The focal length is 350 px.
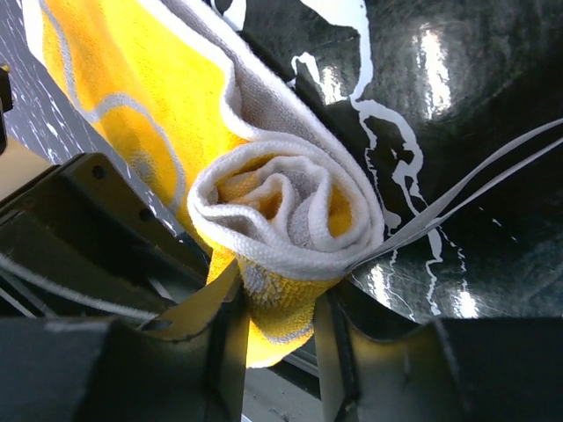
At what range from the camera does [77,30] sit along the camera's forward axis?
18.5cm

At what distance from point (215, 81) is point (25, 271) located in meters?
0.113

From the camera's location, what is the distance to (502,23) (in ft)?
0.243

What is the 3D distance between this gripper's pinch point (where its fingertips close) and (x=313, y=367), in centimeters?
11.4

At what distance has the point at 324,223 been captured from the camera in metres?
0.107

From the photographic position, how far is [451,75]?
0.280 ft

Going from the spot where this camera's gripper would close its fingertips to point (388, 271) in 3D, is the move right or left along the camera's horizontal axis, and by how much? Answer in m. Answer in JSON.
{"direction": "right", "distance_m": 0.041}

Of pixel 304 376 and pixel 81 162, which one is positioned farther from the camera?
pixel 304 376

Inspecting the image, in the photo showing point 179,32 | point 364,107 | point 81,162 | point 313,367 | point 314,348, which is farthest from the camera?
point 313,367

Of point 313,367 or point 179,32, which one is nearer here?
point 179,32

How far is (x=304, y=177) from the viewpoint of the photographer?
0.118 metres

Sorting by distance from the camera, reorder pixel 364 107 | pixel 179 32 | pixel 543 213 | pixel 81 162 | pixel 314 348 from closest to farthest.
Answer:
pixel 543 213, pixel 364 107, pixel 179 32, pixel 81 162, pixel 314 348

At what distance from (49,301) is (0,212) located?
0.045 meters

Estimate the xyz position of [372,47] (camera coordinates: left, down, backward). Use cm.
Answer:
(-2.4, -4.7, -9.6)

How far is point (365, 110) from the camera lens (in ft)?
0.350

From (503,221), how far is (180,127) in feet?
0.473

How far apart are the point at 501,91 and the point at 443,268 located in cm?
5.8

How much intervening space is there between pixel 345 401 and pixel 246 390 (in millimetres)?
303

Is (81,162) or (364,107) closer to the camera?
(364,107)

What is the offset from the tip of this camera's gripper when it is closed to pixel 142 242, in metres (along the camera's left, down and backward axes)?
(0.073, -0.005, -0.030)

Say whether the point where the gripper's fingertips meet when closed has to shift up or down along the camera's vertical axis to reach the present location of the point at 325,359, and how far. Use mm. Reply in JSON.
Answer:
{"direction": "down", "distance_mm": 20}

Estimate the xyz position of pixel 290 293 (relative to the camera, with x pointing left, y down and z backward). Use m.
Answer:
(-0.002, 0.025, -0.111)

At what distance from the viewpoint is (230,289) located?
0.329 ft

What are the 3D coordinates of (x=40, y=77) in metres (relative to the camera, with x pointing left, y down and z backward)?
(0.230, -0.129, -0.320)

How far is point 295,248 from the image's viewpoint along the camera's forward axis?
105 millimetres

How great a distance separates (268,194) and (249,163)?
15mm

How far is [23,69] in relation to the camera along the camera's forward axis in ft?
1.130
